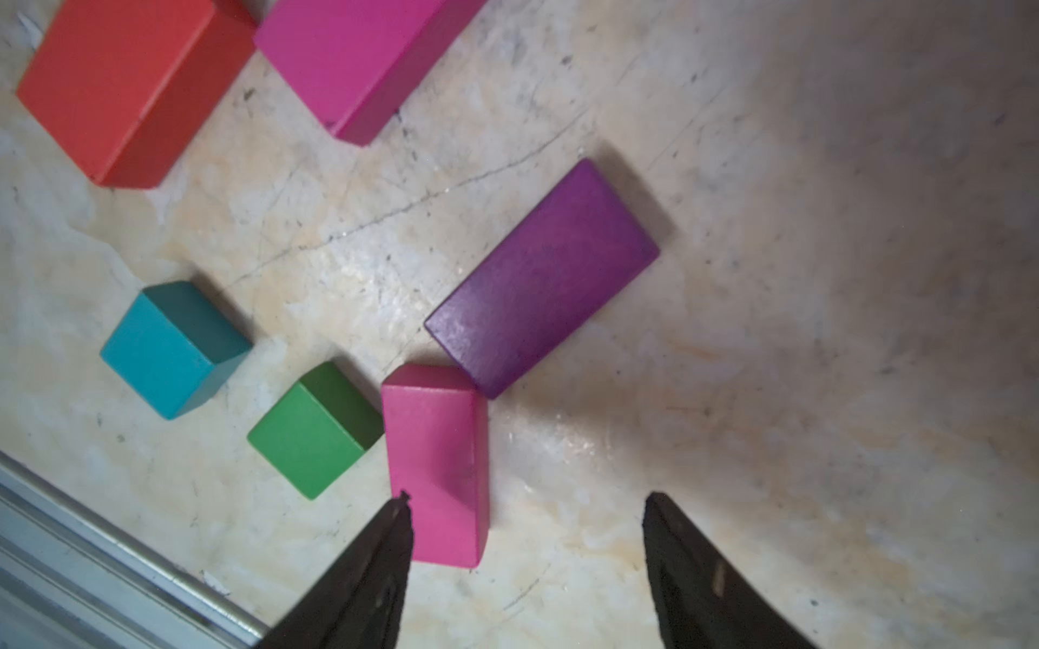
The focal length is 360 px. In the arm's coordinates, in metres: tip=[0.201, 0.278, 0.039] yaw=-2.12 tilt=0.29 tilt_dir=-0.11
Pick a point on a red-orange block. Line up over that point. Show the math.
Red-orange block: at (129, 85)
Where the gripper would land: (533, 461)
Error right in the picture ≈ -0.105 m
Error up in the picture ≈ 0.105 m
Picture right, in the arm's axes = (cos(yaw), sin(yaw)) = (cos(-2.12), sin(-2.12)) = (-0.522, -0.853)
Picture up, in the arm's axes = (-sin(yaw), cos(yaw)) = (0.853, -0.522)
Move = error right * picture right + error up * picture up = -0.105 * (-0.522, -0.853) + 0.105 * (0.853, -0.522) = (0.144, 0.035) m
Target = tip + move = (0.201, 0.278) + (0.144, 0.035) = (0.345, 0.313) m
Distance to move = sqrt(0.144^2 + 0.035^2) = 0.148 m
Lined up already (within 0.02 m)? 0.148 >= 0.02, so no
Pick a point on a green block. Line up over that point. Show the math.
Green block: at (315, 430)
Where the gripper would land: (533, 461)
Error right in the picture ≈ -0.067 m
Error up in the picture ≈ 0.015 m
Picture right, in the arm's axes = (cos(yaw), sin(yaw)) = (cos(-2.12), sin(-2.12)) = (-0.522, -0.853)
Picture up, in the arm's axes = (-sin(yaw), cos(yaw)) = (0.853, -0.522)
Move = error right * picture right + error up * picture up = -0.067 * (-0.522, -0.853) + 0.015 * (0.853, -0.522) = (0.048, 0.049) m
Target = tip + move = (0.201, 0.278) + (0.048, 0.049) = (0.249, 0.327) m
Distance to move = sqrt(0.048^2 + 0.049^2) = 0.069 m
Lined up already (within 0.02 m)? 0.069 >= 0.02, so no
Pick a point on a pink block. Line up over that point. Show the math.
Pink block: at (436, 467)
Where the gripper would land: (533, 461)
Error right in the picture ≈ -0.027 m
Error up in the picture ≈ 0.008 m
Picture right, in the arm's axes = (cos(yaw), sin(yaw)) = (cos(-2.12), sin(-2.12)) = (-0.522, -0.853)
Picture up, in the arm's axes = (-sin(yaw), cos(yaw)) = (0.853, -0.522)
Move = error right * picture right + error up * picture up = -0.027 * (-0.522, -0.853) + 0.008 * (0.853, -0.522) = (0.021, 0.019) m
Target = tip + move = (0.201, 0.278) + (0.021, 0.019) = (0.222, 0.297) m
Distance to move = sqrt(0.021^2 + 0.019^2) = 0.028 m
Lined up already (within 0.02 m)? 0.028 >= 0.02, so no
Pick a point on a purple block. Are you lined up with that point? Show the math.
Purple block: at (542, 278)
Where the gripper would land: (533, 461)
Error right in the picture ≈ 0.003 m
Error up in the picture ≈ 0.060 m
Picture right, in the arm's axes = (cos(yaw), sin(yaw)) = (cos(-2.12), sin(-2.12)) = (-0.522, -0.853)
Picture up, in the arm's axes = (-sin(yaw), cos(yaw)) = (0.853, -0.522)
Move = error right * picture right + error up * picture up = 0.003 * (-0.522, -0.853) + 0.060 * (0.853, -0.522) = (0.050, -0.034) m
Target = tip + move = (0.201, 0.278) + (0.050, -0.034) = (0.251, 0.244) m
Distance to move = sqrt(0.050^2 + (-0.034)^2) = 0.060 m
Lined up (within 0.02 m)? 0.060 >= 0.02, so no
